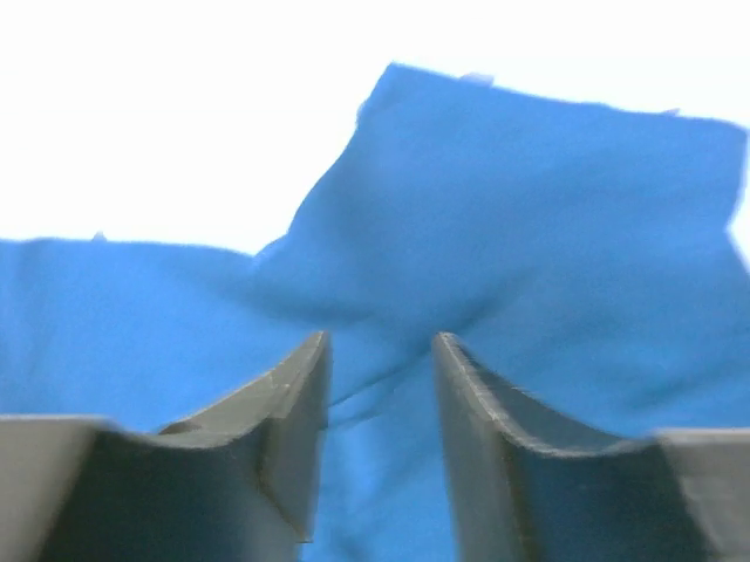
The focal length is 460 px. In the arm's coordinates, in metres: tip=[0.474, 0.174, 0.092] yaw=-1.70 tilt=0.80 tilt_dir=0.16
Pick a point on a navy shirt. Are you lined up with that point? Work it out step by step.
Navy shirt: pixel (527, 211)
Going straight down, the gripper lands at: (423, 309)
Gap right in the picture ≈ 0.046 m
Gap up in the picture ≈ 0.045 m
Picture right, in the arm's axes = (cos(yaw), sin(yaw)) = (cos(-1.70), sin(-1.70)) = (-0.129, -0.992)
Picture up, in the arm's axes = (-sin(yaw), cos(yaw)) = (0.992, -0.129)
Move = gap right * picture right + gap up * picture up = 0.046 * (-0.129, -0.992) + 0.045 * (0.992, -0.129) = (0.039, -0.051) m
Target = tip + move = (0.474, 0.174) + (0.039, -0.051) = (0.513, 0.123) m
Length of the move = sqrt(0.039^2 + (-0.051)^2) = 0.064 m
Lined up (within 0.02 m)? 0.064 >= 0.02, so no
